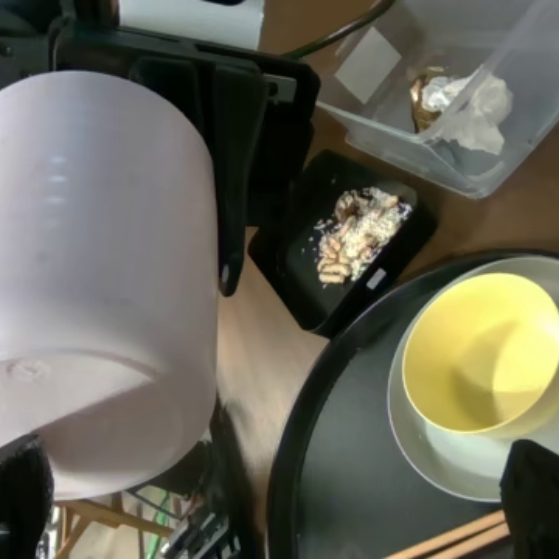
If the camera pans right, will the bowl @ <489, 356> drift toward the middle of the frame?

Yes.

If the photo were rotated a quarter turn counterclockwise, would the bowl @ <489, 356> end up nearer the top or bottom?

Top.

